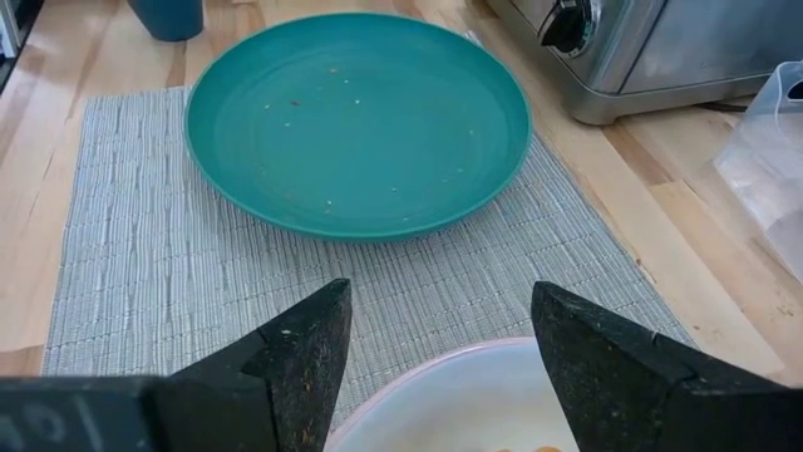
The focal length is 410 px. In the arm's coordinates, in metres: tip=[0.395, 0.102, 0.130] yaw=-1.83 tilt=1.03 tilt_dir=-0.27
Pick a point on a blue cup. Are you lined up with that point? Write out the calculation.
Blue cup: pixel (171, 18)
Going straight down, the gripper lands at: (436, 358)
Gap right in the image ≈ -0.243 m
Gap up in the image ≈ 0.356 m
Image right, in the arm's axes = (cos(yaw), sin(yaw)) = (cos(-1.83), sin(-1.83)) = (-0.256, -0.967)
Image up, in the arm's axes = (-sin(yaw), cos(yaw)) = (0.967, -0.256)
Move = gap right × image right + gap up × image up = -0.243 × (-0.256, -0.967) + 0.356 × (0.967, -0.256) = (0.406, 0.144) m
Target = tip + move = (0.395, 0.102) + (0.406, 0.144) = (0.801, 0.246) m
Distance to move = √(0.406² + 0.144²) = 0.431 m
Lined up (within 0.02 m)? 0.431 ≥ 0.02, so no
